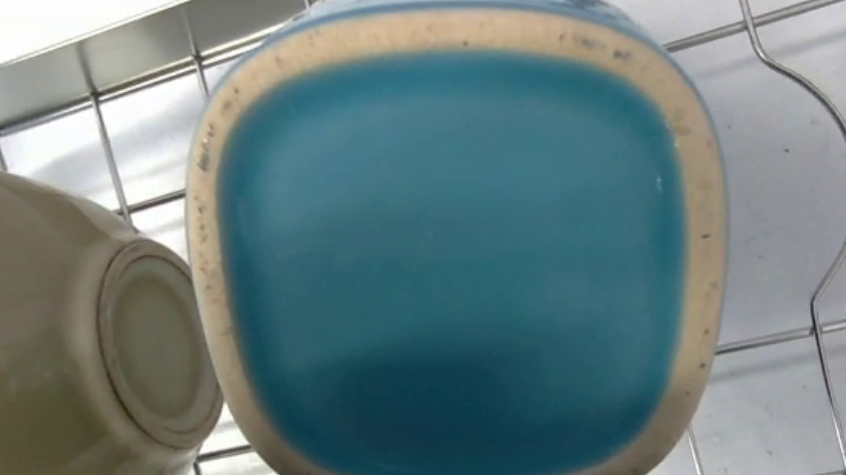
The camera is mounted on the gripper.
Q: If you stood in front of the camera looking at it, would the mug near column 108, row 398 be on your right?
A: yes
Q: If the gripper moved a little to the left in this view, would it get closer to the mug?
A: yes
